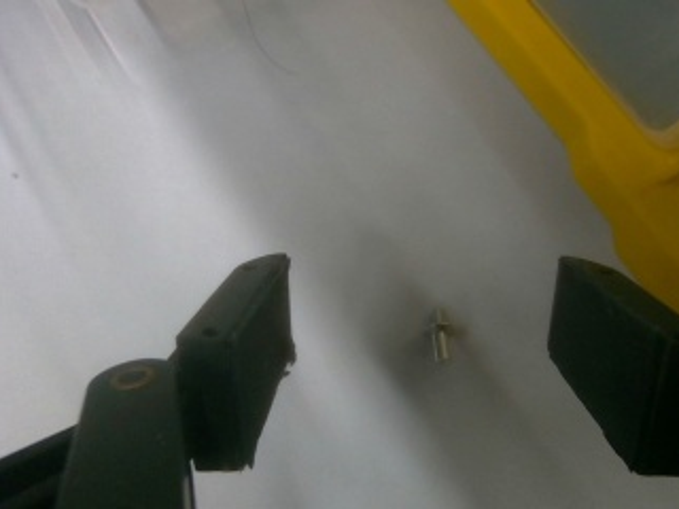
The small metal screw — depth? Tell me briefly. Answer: 0.132 m.
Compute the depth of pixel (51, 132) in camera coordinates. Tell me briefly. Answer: Close to 0.157 m.
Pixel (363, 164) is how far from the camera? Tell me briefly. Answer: Close to 0.145 m.
